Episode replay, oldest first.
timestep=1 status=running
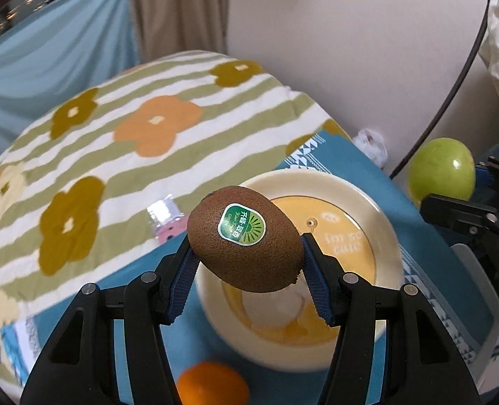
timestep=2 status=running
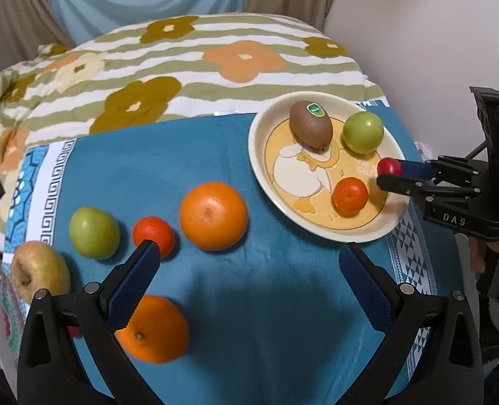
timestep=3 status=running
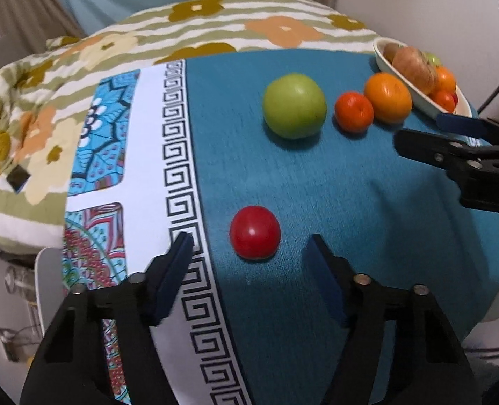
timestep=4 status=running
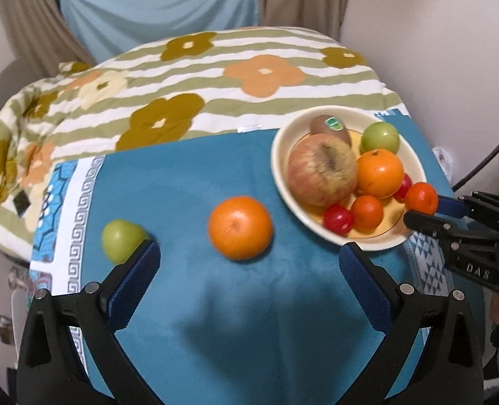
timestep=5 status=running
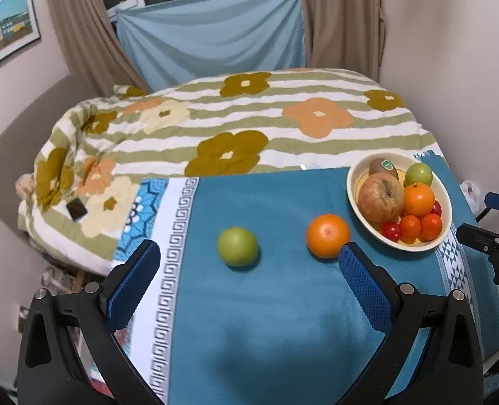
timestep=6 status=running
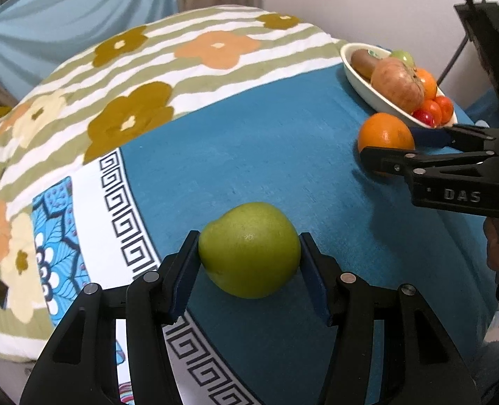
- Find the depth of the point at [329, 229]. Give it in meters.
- 0.153 m
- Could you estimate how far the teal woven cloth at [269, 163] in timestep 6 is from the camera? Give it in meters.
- 0.175 m
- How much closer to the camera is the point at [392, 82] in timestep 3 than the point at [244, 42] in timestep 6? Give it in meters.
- 0.440 m
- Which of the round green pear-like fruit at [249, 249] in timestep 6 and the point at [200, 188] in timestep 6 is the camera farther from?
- The point at [200, 188] in timestep 6
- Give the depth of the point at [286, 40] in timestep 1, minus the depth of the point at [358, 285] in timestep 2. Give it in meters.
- 0.648 m
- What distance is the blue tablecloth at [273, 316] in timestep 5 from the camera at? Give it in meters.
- 0.237 m
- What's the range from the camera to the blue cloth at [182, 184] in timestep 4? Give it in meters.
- 0.252 m
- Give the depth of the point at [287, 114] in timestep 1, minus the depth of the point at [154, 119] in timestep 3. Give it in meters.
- 0.415 m
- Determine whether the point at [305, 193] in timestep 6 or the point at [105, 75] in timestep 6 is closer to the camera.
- The point at [305, 193] in timestep 6
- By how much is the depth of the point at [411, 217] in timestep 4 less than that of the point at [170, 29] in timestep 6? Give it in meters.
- 0.472 m
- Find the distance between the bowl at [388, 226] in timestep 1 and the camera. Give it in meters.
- 0.193 m
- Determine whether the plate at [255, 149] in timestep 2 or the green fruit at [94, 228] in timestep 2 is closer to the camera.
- The green fruit
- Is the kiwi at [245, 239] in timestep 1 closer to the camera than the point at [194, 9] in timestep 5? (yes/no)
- Yes
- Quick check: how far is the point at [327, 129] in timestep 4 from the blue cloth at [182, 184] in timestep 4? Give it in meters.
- 0.185 m
